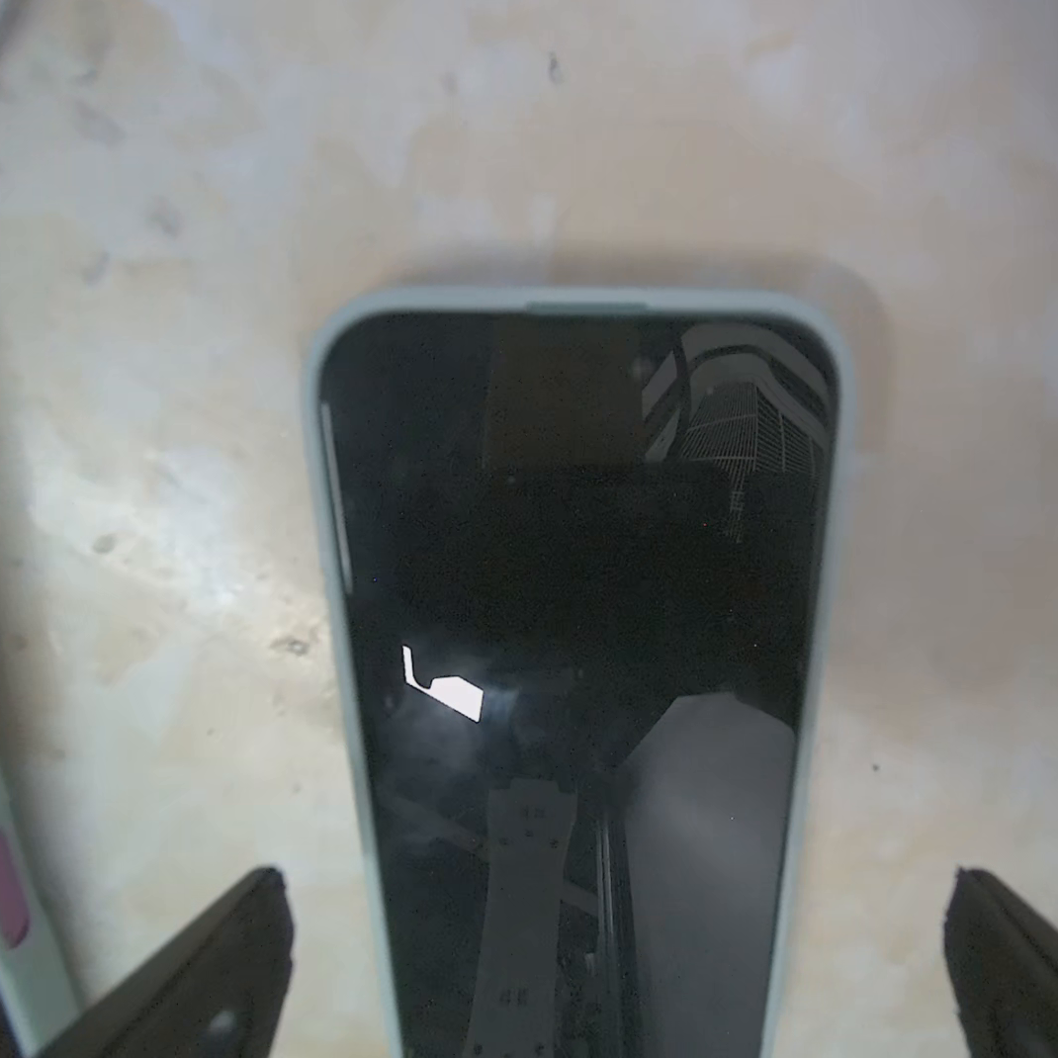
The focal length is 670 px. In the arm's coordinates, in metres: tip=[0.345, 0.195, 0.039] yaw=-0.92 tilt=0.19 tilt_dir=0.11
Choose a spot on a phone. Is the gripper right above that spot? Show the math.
Phone: pixel (577, 592)
Spot straight below the gripper: (615, 768)
Error right in the image ~ -0.006 m
Error up in the image ~ 0.032 m
Image right, in the arm's axes = (cos(yaw), sin(yaw)) = (cos(-0.92), sin(-0.92)) = (0.606, -0.796)
Image up, in the arm's axes = (-sin(yaw), cos(yaw)) = (0.796, 0.606)
Move = error right * image right + error up * image up = -0.006 * (0.606, -0.796) + 0.032 * (0.796, 0.606) = (0.022, 0.024) m
Goal = tip + move = (0.345, 0.195) + (0.022, 0.024) = (0.367, 0.219) m
Length of the move = sqrt(0.022**2 + 0.024**2) = 0.033 m
Lined up (within 0.02 m)? 0.033 >= 0.02, so no
